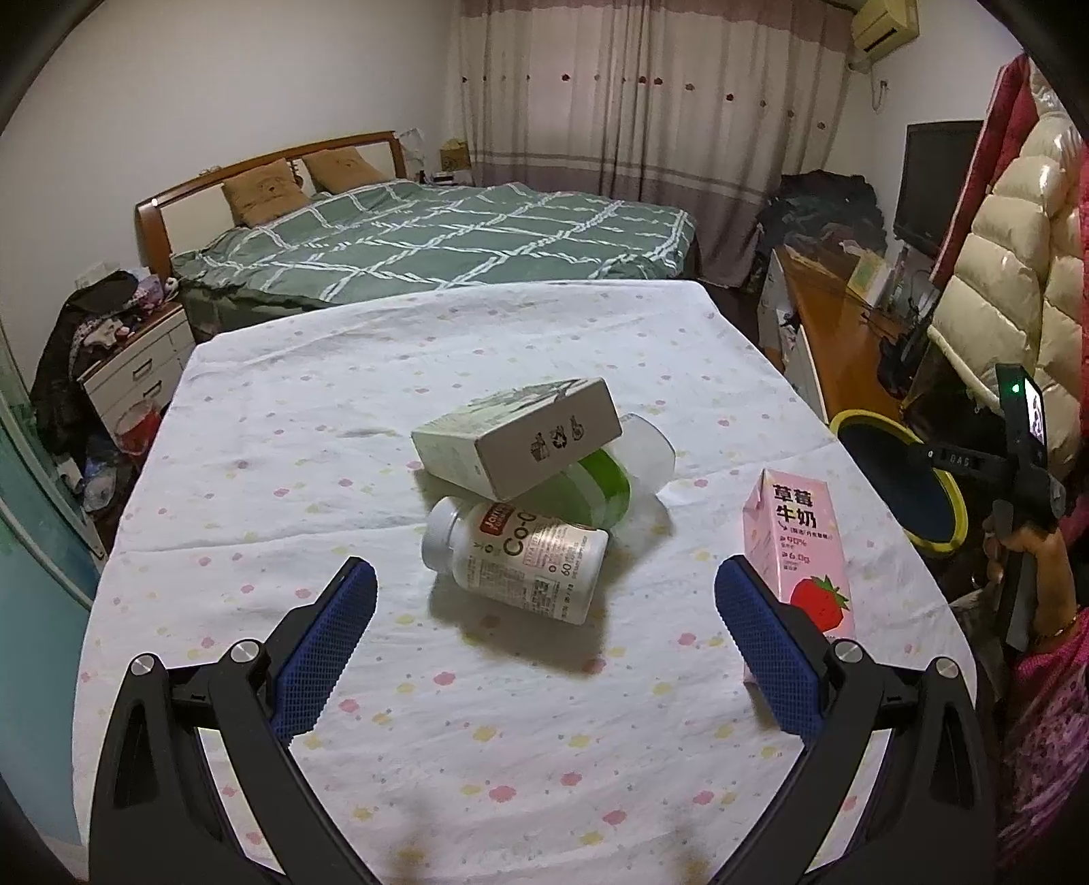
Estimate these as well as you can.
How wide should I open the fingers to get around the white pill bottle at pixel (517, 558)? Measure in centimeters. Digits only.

4.5

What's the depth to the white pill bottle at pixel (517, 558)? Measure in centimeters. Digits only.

17.9

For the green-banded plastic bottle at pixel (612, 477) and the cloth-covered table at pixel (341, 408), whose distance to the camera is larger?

cloth-covered table

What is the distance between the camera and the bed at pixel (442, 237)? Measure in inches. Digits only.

52.4

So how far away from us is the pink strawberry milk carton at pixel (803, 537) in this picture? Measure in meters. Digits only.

0.191

